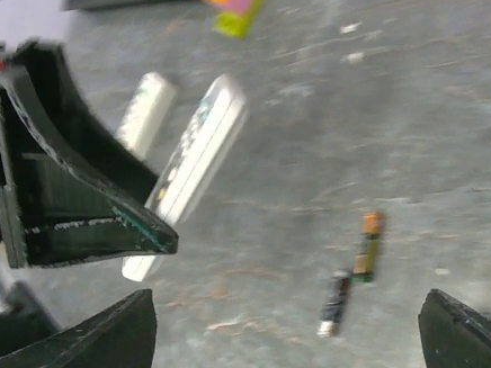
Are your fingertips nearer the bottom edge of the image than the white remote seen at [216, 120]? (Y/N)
Y.
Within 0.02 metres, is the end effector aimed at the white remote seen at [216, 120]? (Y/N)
N
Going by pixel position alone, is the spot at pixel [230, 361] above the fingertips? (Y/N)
N.
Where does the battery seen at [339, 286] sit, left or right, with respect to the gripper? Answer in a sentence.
Aligning the TCP with the battery seen at [339, 286] requires a shift to the right.
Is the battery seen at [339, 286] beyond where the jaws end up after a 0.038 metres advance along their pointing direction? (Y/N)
Y
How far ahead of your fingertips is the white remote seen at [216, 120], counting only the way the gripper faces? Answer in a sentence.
For the fingertips to be even with the white remote seen at [216, 120], the arm must advance 0.129 metres.
